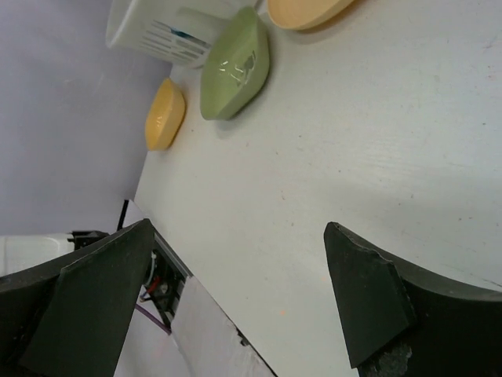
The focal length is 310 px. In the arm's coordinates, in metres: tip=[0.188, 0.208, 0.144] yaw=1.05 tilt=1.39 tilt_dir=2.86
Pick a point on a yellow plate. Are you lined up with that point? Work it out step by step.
Yellow plate: at (295, 15)
Where the gripper would land if lowered straight down: (385, 258)
Error right in the image ≈ -0.057 m
Error up in the image ≈ 0.297 m
Image right, in the arm's axes = (cos(yaw), sin(yaw)) = (cos(1.05), sin(1.05)) = (0.498, 0.867)
Image up, in the arm's axes = (-sin(yaw), cos(yaw)) = (-0.867, 0.498)
Move = error right × image right + error up × image up = -0.057 × (0.498, 0.867) + 0.297 × (-0.867, 0.498) = (-0.286, 0.098) m
New position = tip + move = (0.188, 0.208) + (-0.286, 0.098) = (-0.098, 0.306) m
Length of the move = √((-0.286)² + 0.098²) = 0.302 m
Lined up (within 0.02 m)? 0.302 ≥ 0.02, so no
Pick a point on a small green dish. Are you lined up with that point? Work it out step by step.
Small green dish: at (238, 63)
Where the gripper would land if lowered straight down: (385, 258)
Error right in the image ≈ -0.180 m
Error up in the image ≈ 0.318 m
Image right, in the arm's axes = (cos(yaw), sin(yaw)) = (cos(1.05), sin(1.05)) = (0.498, 0.867)
Image up, in the arm's axes = (-sin(yaw), cos(yaw)) = (-0.867, 0.498)
Move = error right × image right + error up × image up = -0.180 × (0.498, 0.867) + 0.318 × (-0.867, 0.498) = (-0.365, 0.002) m
New position = tip + move = (0.188, 0.208) + (-0.365, 0.002) = (-0.177, 0.210) m
Length of the move = √((-0.365)² + 0.002²) = 0.365 m
Lined up (within 0.02 m)? 0.365 ≥ 0.02, so no
